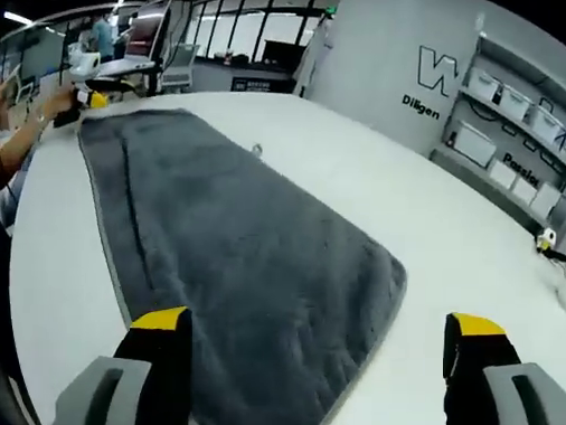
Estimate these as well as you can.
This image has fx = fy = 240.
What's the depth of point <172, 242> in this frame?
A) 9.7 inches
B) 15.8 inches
A
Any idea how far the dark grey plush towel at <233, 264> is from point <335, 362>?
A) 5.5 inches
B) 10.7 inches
A
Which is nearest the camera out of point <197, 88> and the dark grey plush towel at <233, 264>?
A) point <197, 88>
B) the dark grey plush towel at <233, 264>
B
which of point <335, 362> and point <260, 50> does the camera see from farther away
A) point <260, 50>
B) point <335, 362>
A
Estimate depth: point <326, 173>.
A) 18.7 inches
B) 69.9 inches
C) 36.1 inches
A
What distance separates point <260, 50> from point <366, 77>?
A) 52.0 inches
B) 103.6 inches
B
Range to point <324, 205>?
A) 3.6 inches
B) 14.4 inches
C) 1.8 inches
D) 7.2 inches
B
